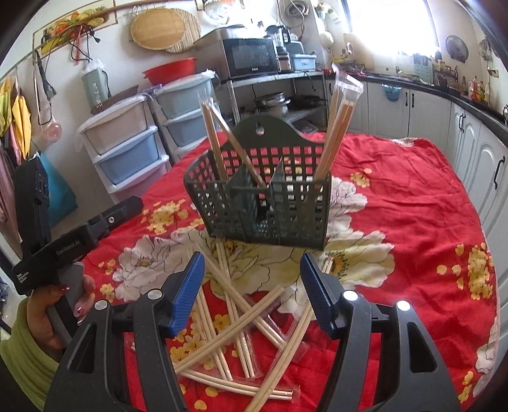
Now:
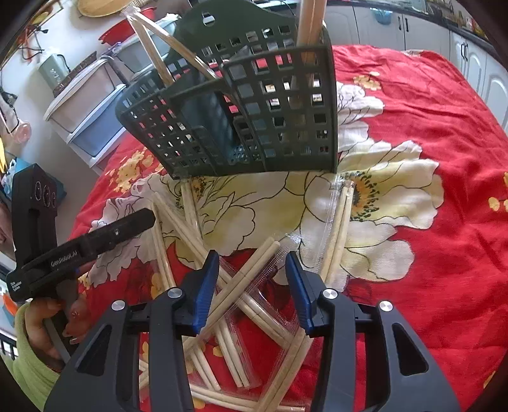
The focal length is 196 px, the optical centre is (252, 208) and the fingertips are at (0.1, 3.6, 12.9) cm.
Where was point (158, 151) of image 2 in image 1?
[207, 217]
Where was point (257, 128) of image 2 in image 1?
[280, 219]
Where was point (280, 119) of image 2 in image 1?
[294, 215]
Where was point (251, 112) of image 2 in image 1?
[278, 210]
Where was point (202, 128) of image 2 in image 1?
[244, 210]
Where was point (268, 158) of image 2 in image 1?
[282, 237]
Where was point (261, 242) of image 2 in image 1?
[272, 288]
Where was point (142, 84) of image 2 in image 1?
[201, 161]
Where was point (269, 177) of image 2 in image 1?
[281, 249]
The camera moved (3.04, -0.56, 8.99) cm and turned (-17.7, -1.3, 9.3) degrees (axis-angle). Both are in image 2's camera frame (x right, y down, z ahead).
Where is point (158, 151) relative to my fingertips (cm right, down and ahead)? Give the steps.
Match in image 1: (207, 217)
Lens distortion: too large to triangulate
Depth by eye ≈ 17.1 cm
Right of the camera ≈ -9.2 cm
Down from the camera ≈ -5.7 cm
Offset = (right, down, depth) − fingertips = (-9.2, -5.7, 17.1) − (0.1, 3.6, 12.9) = (-9.3, -9.3, 4.2) cm
Between the fingers? no
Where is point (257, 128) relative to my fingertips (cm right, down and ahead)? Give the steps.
Match in image 1: (280, 219)
Lens distortion: small
Corrected for the turn = (280, 219) rotated by (17.7, 1.3, -9.3) degrees = (282, 152)
Parallax in x = 282 − 257 = 25 px
Pixels from centre = 282 − 252 = 30 px
Depth = (focal length × move right − pixels from centre × move ahead) ÷ parallax = (196 × 3.04 − 30 × 8.99) ÷ 25 = (595.84 − 269.7) ÷ 25 = 326.14 ÷ 25 = 13.0 cm
Right of the camera ≈ 0.4 cm
Down from the camera ≈ -5.7 cm
Offset = (right, down, depth) − fingertips = (0.4, -5.7, 13.0) − (0.1, 3.6, 12.9) = (0.3, -9.3, 0.1) cm
Between the fingers? no
